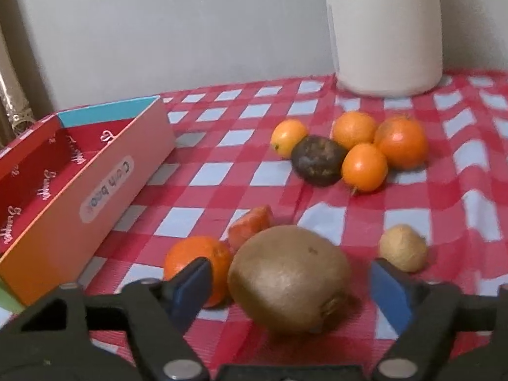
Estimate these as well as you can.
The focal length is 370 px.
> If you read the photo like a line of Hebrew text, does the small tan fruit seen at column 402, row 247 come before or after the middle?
Before.
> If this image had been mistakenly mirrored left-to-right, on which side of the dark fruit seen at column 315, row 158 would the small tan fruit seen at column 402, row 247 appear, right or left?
Left.
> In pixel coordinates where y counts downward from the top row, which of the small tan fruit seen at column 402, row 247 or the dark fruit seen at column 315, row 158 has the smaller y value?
The dark fruit.
